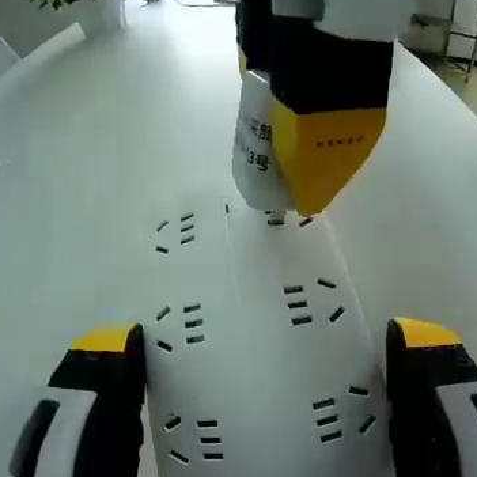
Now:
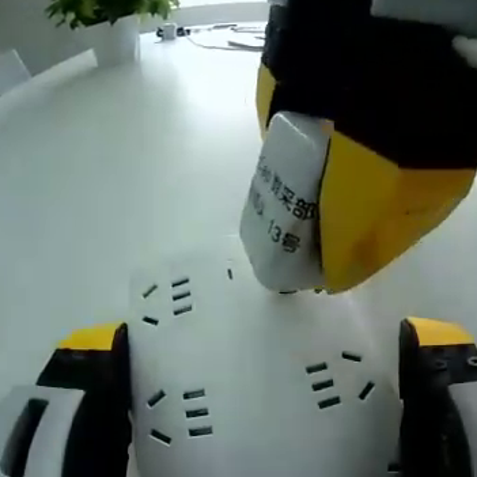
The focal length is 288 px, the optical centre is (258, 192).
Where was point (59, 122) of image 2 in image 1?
[57, 98]
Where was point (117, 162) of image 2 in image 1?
[117, 123]
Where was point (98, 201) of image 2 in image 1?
[104, 160]
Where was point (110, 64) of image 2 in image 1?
[98, 34]
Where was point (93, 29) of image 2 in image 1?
[76, 5]
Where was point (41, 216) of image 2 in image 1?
[53, 183]
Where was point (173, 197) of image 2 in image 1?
[171, 146]
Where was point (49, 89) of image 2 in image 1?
[42, 68]
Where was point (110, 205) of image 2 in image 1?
[115, 162]
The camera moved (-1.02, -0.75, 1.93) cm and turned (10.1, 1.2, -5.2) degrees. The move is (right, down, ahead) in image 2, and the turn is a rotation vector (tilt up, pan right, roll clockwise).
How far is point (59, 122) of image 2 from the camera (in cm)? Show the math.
Same point in image 1: (57, 98)
Lens distortion: too large to triangulate
Depth by eye ≈ 33.6 cm
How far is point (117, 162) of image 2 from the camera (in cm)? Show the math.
Same point in image 1: (117, 123)
Lens distortion: too large to triangulate
Depth by eye ≈ 23.8 cm
